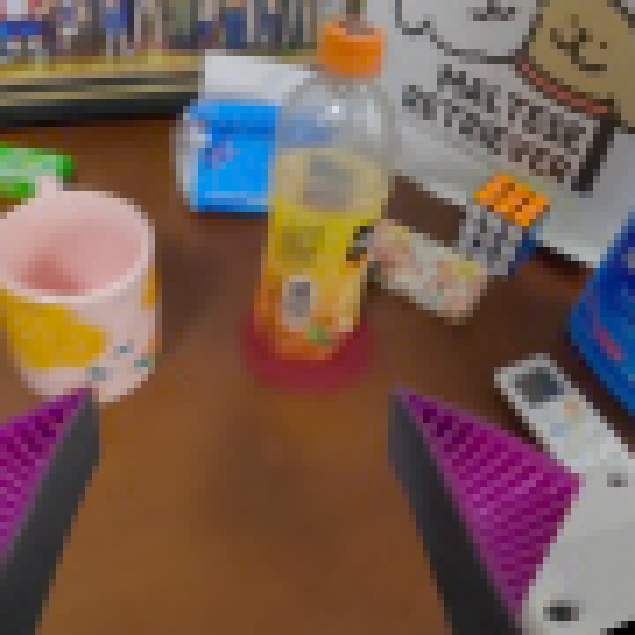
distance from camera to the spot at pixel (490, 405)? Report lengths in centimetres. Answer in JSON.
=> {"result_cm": 39.7}
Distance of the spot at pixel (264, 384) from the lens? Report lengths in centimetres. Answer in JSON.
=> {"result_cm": 38.7}
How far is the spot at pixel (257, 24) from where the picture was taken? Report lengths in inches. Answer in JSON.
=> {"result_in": 22.4}
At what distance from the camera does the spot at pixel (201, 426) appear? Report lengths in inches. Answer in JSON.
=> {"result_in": 14.1}
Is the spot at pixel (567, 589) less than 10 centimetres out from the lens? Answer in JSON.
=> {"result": true}
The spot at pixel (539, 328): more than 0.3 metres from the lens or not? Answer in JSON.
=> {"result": true}
